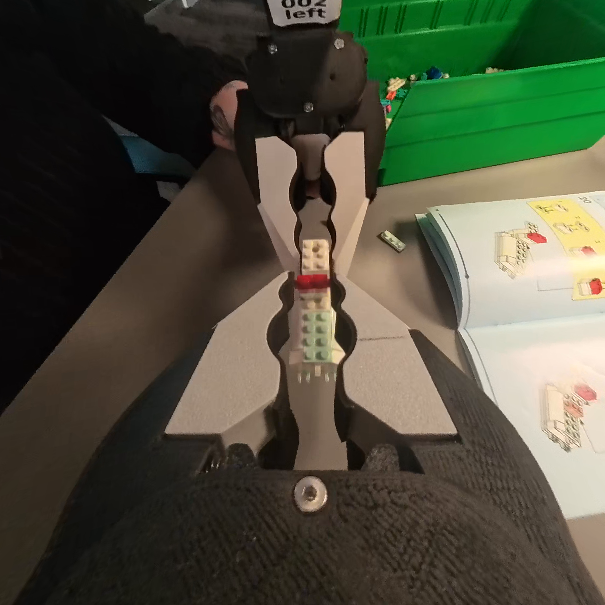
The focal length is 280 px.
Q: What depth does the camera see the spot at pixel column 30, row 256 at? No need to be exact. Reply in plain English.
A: The camera is separated from the spot at pixel column 30, row 256 by 21 centimeters.
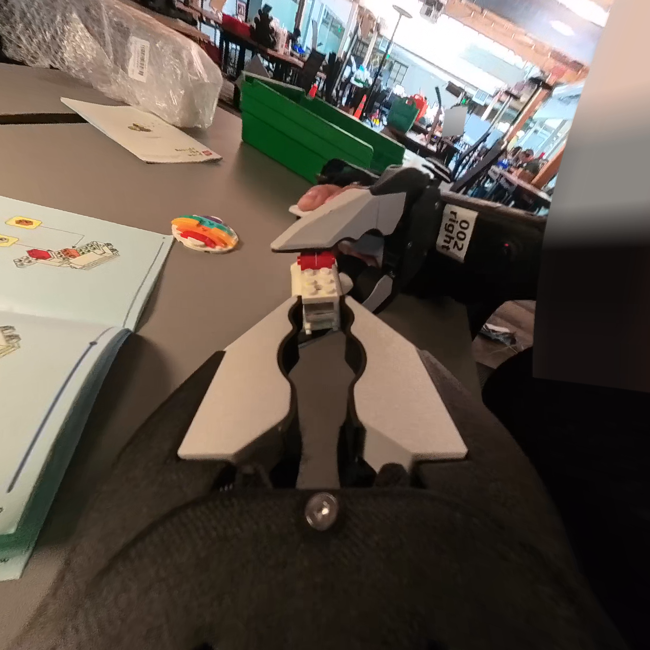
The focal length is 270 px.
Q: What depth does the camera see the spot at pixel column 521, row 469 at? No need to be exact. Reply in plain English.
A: The camera is separated from the spot at pixel column 521, row 469 by 6 centimeters.
